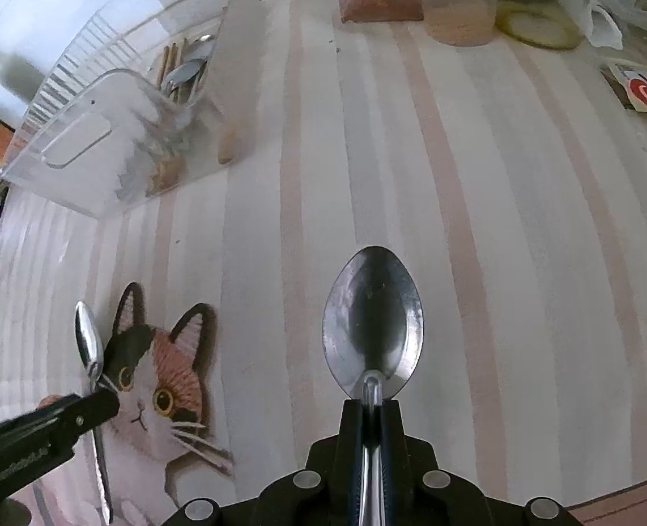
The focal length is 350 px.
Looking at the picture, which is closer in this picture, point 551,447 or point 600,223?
point 551,447

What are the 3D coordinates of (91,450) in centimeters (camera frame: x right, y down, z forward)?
(-16.6, 11.6, 17.5)

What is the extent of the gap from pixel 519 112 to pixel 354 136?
3.89 inches

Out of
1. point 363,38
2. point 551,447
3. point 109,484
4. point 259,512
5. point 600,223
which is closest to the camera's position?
point 259,512

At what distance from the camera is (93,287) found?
217mm

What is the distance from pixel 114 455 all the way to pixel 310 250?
0.178 m

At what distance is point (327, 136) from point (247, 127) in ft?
0.196

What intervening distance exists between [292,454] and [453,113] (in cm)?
19.8

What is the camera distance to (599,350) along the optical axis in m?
0.116

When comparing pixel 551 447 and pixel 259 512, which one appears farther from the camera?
pixel 551 447

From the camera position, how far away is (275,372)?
6.10 inches

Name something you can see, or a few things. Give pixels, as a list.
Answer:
- clear plastic utensil box [89, 140]

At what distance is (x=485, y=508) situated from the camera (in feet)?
0.177

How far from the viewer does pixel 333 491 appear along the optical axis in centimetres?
6.7

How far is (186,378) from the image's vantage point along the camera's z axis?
169mm

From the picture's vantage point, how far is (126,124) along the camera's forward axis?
156 mm

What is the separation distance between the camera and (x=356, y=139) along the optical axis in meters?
0.189

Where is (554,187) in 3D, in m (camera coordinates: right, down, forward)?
(0.115, -0.044, 0.149)
